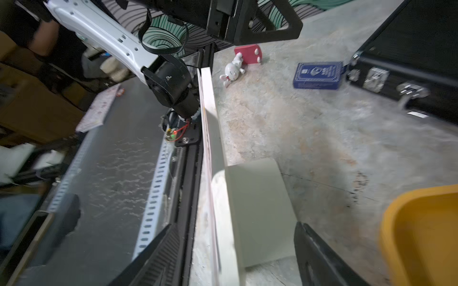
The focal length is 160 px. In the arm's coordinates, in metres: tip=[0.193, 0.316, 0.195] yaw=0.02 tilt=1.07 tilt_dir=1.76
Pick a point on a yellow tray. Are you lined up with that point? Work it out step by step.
Yellow tray: at (418, 227)
Going straight down, the gripper lands at: (233, 233)
Gap right in the picture ≈ 0.185 m
Gap up in the picture ≈ 0.017 m
Picture right, in the arm's axes = (cos(yaw), sin(yaw)) = (cos(0.02), sin(0.02)) = (1.000, 0.020)
Picture up, in the arm's axes = (-sin(yaw), cos(yaw)) = (-0.020, 1.000)
Move = gap right × picture right + gap up × picture up = 0.185 × (1.000, 0.020) + 0.017 × (-0.020, 1.000) = (0.185, 0.021) m
Target = tip + move = (0.193, 0.316) + (0.185, 0.021) = (0.378, 0.337) m
Distance to move = √(0.185² + 0.021²) = 0.186 m
Lined up (within 0.02 m)? 0.186 ≥ 0.02, so no
